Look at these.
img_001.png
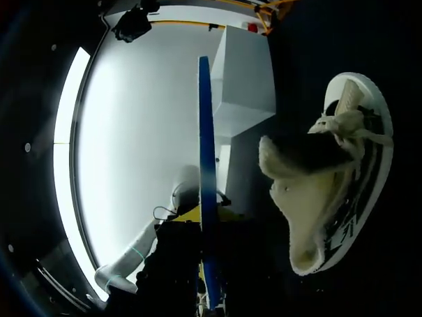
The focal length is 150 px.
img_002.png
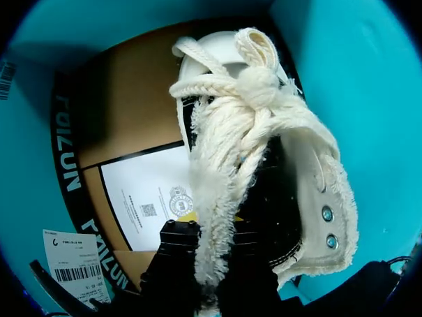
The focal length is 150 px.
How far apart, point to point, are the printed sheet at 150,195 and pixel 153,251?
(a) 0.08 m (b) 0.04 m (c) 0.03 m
a
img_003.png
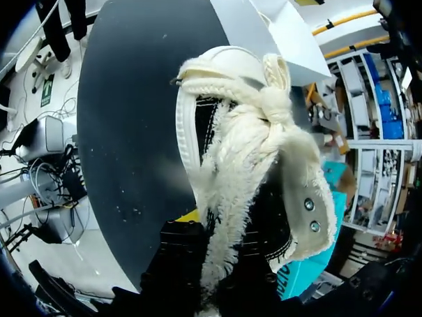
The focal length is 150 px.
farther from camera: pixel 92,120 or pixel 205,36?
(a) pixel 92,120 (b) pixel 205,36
b
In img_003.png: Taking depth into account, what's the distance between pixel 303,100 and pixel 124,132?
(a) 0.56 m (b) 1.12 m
a
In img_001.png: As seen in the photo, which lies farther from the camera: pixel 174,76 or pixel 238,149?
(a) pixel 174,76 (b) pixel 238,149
a
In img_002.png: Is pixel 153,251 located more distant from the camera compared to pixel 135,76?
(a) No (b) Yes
b
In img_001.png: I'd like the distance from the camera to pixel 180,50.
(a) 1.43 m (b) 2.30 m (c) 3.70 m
a
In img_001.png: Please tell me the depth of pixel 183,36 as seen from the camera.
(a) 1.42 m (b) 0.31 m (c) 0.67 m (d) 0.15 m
a
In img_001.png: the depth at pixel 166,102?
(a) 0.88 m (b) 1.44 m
b
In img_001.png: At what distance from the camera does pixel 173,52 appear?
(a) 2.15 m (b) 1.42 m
b
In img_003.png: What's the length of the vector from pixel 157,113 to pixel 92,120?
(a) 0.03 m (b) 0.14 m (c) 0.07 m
b
